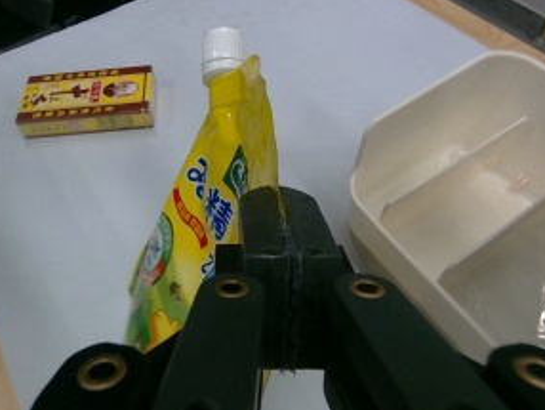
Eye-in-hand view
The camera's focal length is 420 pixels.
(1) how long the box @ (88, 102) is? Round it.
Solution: I'd say 12 centimeters.
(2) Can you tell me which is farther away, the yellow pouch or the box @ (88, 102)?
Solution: The box lies farther out.
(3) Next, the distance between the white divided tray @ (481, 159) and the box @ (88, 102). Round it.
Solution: Around 32 centimeters, point to point.
